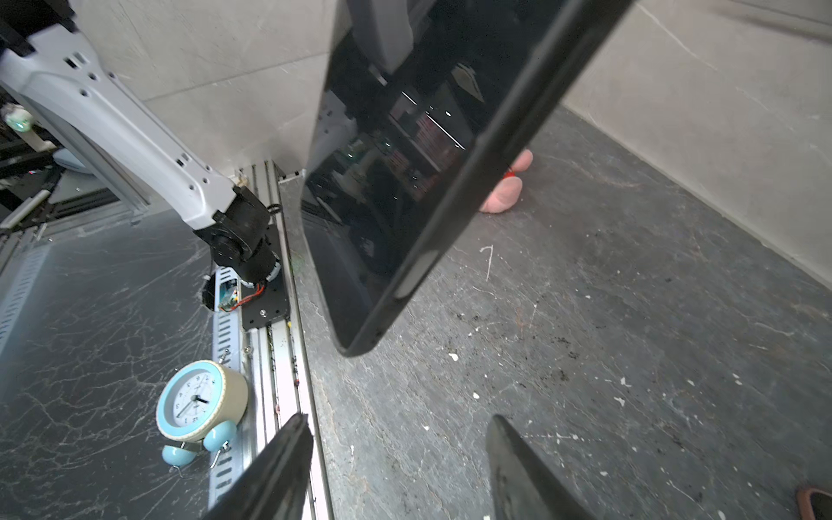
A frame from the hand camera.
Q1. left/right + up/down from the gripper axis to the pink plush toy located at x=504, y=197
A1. right 166 mm, then down 40 mm

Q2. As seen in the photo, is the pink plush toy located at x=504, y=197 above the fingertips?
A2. yes

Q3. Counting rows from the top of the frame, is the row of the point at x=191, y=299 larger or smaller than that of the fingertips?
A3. smaller

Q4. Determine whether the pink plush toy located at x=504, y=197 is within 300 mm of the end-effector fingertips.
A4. no

